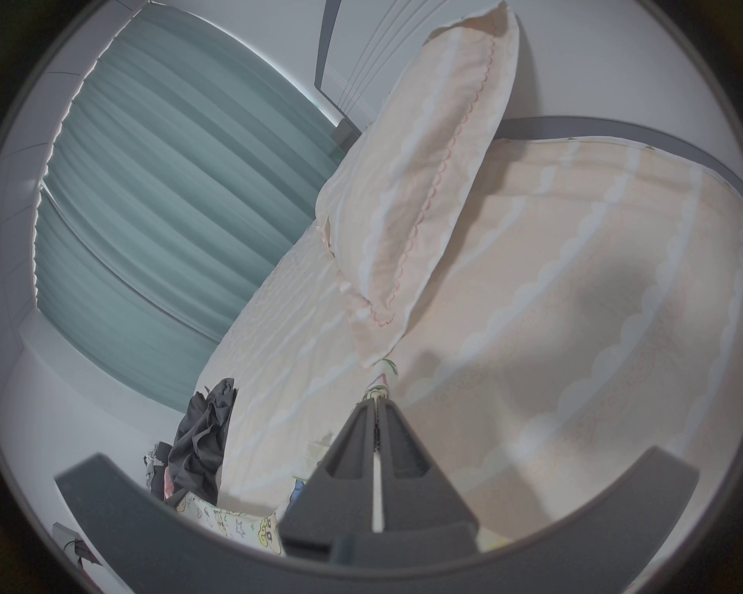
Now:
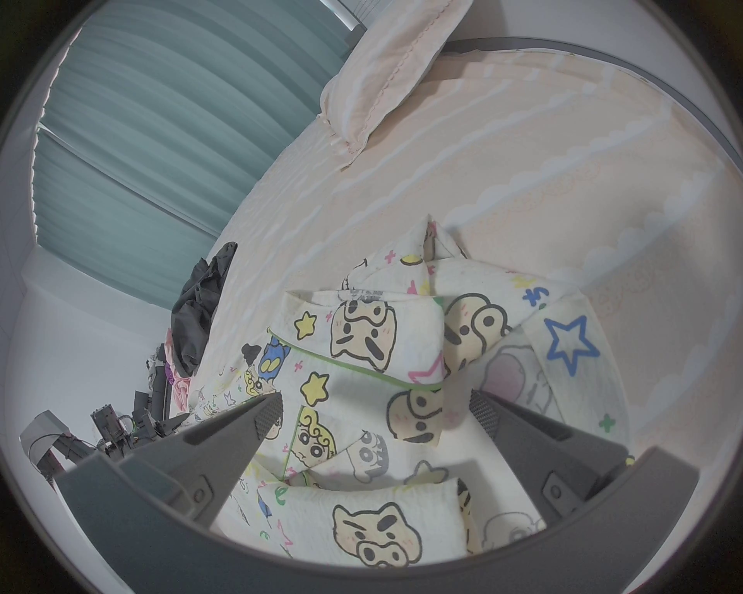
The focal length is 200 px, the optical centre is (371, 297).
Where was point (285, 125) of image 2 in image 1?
[281, 229]
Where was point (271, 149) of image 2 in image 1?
[267, 253]
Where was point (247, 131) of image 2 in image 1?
[241, 235]
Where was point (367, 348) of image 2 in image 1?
out of view
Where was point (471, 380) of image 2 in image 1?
out of view
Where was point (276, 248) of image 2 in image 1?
[292, 460]
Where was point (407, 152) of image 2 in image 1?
[491, 368]
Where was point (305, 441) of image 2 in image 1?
out of view
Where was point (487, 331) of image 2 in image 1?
out of view
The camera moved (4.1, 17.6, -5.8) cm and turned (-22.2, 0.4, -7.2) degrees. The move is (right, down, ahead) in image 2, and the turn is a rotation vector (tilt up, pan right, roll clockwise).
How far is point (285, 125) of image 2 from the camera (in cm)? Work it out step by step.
Same point in image 1: (281, 229)
Lens distortion: too large to triangulate
Estimated depth ~ 97.5 cm
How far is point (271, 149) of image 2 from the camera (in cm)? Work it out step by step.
Same point in image 1: (267, 253)
Lens distortion: too large to triangulate
Estimated depth ~ 106.6 cm
